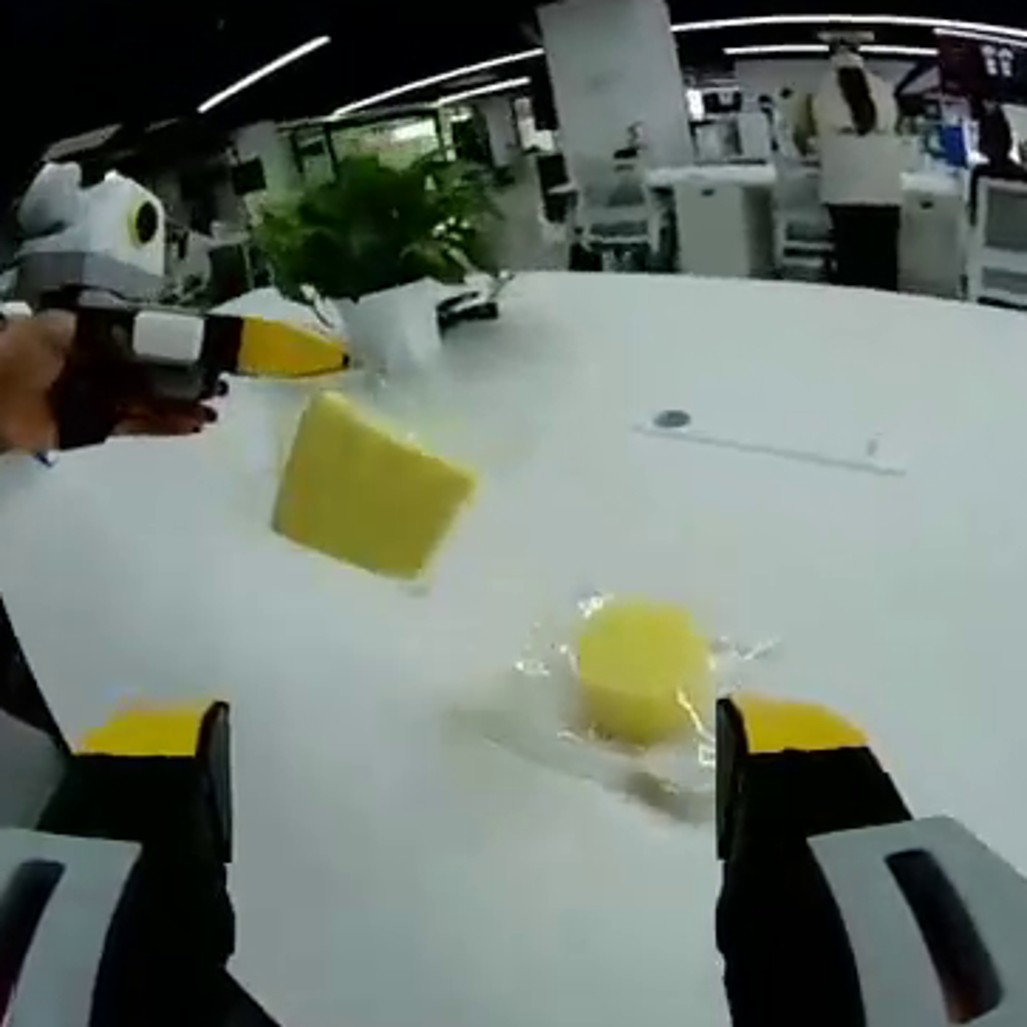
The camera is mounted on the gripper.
1. How far do you reckon the yellow silicone block seen at (369, 499) is from the plant seen at (383, 227)?
About 0.588m, straight-line.
2. From this vantage point, how far off is the yellow silicone block seen at (369, 499)?
Approximately 0.281m.
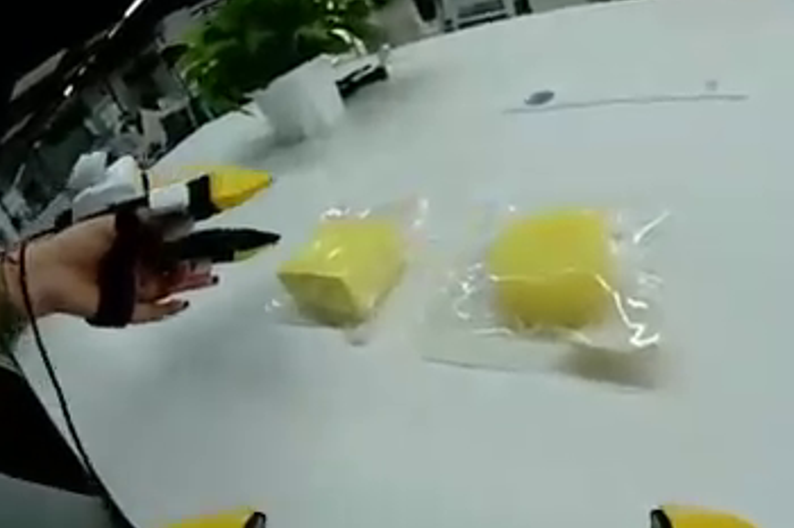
3. How far do you reckon the yellow block seen at (552, 264) is from the potted plant seen at (259, 53)?
About 0.624m, straight-line.
4. From this vantage point, how far off is the yellow block seen at (552, 264)?
Approximately 0.271m.
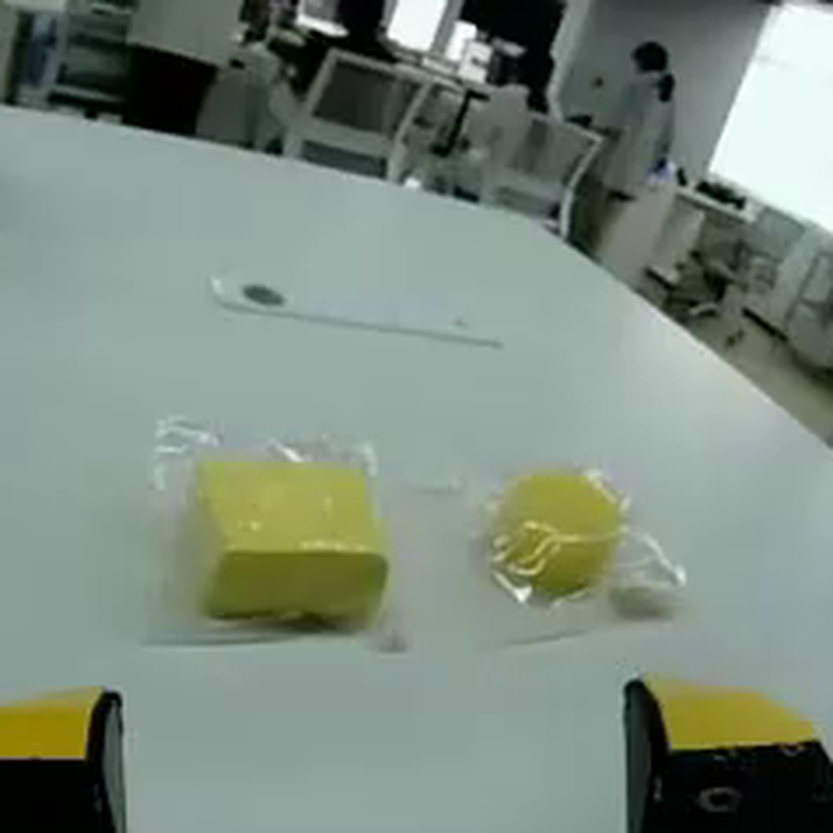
5. How far do you reckon the bagged yellow silicone block seen at (288, 544) is from the round yellow block seen at (554, 540)?
About 0.169m, straight-line.
6. From this vantage point, how far off is the bagged yellow silicone block seen at (288, 544)?
Approximately 0.327m.
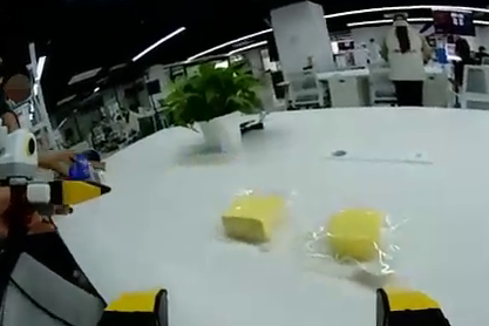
7. How far do you reckon the pale yellow silicone block seen at (252, 216) is from the plant seen at (216, 93)?
About 0.540m, straight-line.
8. From this vantage point, how far off is the plant seen at (216, 93)?
Approximately 0.775m.
